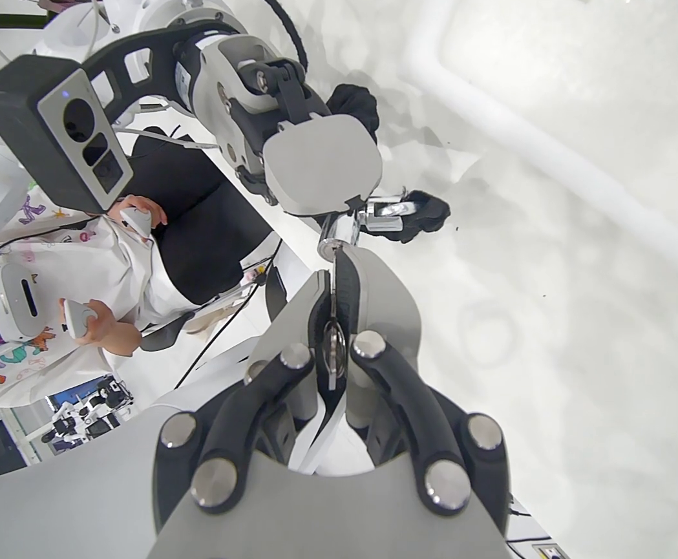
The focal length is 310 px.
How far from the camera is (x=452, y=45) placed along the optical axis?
166 mm

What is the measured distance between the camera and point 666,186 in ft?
0.452

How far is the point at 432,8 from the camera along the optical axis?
0.527 ft

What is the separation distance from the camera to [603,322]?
21.4 centimetres

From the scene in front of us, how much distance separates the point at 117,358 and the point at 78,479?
2.062 ft

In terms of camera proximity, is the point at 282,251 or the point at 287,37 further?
the point at 282,251

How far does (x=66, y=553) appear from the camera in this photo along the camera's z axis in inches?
9.23

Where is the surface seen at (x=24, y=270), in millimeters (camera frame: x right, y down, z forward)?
(-664, -18, 620)

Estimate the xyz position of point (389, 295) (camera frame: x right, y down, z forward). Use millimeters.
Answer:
(15, 5, 100)

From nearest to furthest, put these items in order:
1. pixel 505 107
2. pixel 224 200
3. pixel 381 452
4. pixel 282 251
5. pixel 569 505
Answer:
pixel 381 452 < pixel 505 107 < pixel 569 505 < pixel 224 200 < pixel 282 251

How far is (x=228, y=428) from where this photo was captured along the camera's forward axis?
0.217 feet

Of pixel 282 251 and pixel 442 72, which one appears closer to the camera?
pixel 442 72

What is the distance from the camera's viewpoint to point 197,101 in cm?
17.8

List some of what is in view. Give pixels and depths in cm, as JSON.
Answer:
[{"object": "thin key", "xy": [335, 346], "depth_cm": 11.3}]

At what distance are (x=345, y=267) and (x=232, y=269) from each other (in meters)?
0.691

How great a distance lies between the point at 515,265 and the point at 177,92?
0.870 feet

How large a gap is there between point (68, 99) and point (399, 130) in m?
0.208

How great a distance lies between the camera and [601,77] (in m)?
0.137
